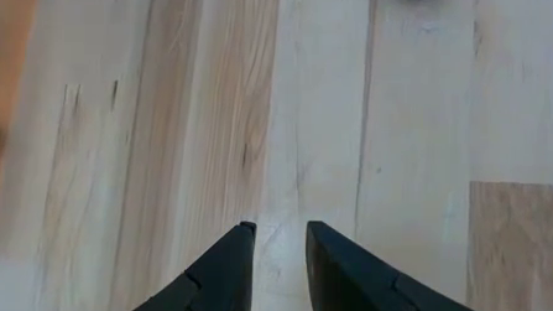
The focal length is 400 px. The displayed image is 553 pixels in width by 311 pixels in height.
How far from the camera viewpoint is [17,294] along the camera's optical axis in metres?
0.21

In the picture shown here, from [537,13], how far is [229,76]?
5.33 inches

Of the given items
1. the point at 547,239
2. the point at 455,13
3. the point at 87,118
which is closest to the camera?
the point at 547,239

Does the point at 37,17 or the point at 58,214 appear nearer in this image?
the point at 58,214

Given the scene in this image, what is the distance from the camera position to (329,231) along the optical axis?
0.10 m

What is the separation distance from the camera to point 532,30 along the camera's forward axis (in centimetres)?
17.2

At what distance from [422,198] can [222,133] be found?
97 millimetres

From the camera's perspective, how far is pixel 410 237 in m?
0.17

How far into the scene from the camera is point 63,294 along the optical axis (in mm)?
206

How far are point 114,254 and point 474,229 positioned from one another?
0.17 meters

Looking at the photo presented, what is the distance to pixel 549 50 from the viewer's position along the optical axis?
169 mm

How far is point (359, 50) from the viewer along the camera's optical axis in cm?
19.0

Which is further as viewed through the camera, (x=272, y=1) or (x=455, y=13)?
(x=272, y=1)

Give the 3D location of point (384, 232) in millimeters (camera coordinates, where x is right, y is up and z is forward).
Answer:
(45, -32, 171)

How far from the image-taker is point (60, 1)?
0.821 ft

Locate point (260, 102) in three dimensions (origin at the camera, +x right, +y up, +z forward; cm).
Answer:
(-0.8, 2.6, 19.8)

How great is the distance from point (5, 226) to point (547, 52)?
0.949ft

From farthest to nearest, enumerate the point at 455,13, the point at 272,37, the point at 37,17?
the point at 37,17, the point at 272,37, the point at 455,13

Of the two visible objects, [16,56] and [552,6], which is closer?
[552,6]

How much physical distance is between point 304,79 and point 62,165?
5.79 inches

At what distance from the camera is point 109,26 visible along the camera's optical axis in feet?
0.77

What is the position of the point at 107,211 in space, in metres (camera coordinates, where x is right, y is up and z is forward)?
(-0.092, -0.030, 0.210)

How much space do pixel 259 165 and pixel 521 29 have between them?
12.4 centimetres
